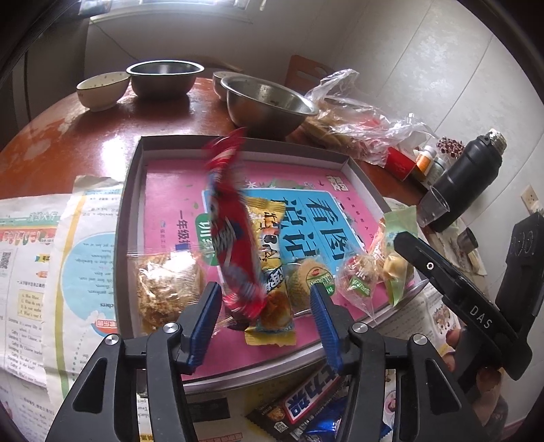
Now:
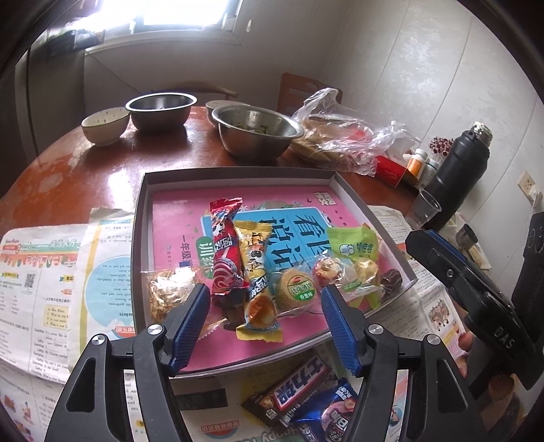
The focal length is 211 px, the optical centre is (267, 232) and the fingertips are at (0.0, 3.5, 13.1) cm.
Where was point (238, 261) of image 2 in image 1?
[248, 246]
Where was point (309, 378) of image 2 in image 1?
[324, 385]
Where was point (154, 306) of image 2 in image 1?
[143, 301]
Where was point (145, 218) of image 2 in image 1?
[136, 189]
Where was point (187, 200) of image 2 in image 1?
[187, 171]
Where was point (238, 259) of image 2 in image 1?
[247, 245]
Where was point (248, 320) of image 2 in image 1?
[260, 321]
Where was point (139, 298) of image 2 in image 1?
[123, 287]
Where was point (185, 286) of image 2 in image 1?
[183, 277]
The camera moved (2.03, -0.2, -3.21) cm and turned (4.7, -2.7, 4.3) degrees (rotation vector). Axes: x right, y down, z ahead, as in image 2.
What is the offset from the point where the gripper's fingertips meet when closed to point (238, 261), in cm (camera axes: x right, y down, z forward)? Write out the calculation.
In image 1: (248, 246)
Lens distortion: small
Corrected for the turn = (248, 246) rotated by (-4.7, 2.7, -4.3) degrees = (260, 264)
Parallax in x = 260 − 238 = 22 px
Pixels from centre = 260 − 267 = -7 px
Depth = (focal length × move right − pixels from centre × move ahead) / parallax = (211 × 2.03 − (-7) × (-3.21)) / 22 = (428.33 − 22.47) / 22 = 405.86 / 22 = 18.4 cm
Right of the camera = (x − centre x) × depth / focal length = (238 − 267) × 18.4 / 211 = -2.5 cm
Down from the camera = (y − centre y) × depth / focal length = (261 − 232) × 18.4 / 211 = 2.5 cm
Offset = (right, down, depth) − fingertips = (-2.5, 2.5, 18.4) − (0.0, 3.5, 13.1) = (-2.5, -1.0, 5.3) cm
Between the fingers? no
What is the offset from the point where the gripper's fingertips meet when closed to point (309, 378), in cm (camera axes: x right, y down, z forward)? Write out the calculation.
In image 1: (324, 385)
Lens distortion: too large to triangulate
Estimated depth ≈ 13.8 cm
Right of the camera ≈ 3.4 cm
Down from the camera ≈ 11.7 cm
Offset = (right, down, depth) − fingertips = (3.4, 11.7, 13.8) − (0.0, 3.5, 13.1) = (3.4, 8.2, 0.7) cm
Between the fingers? no
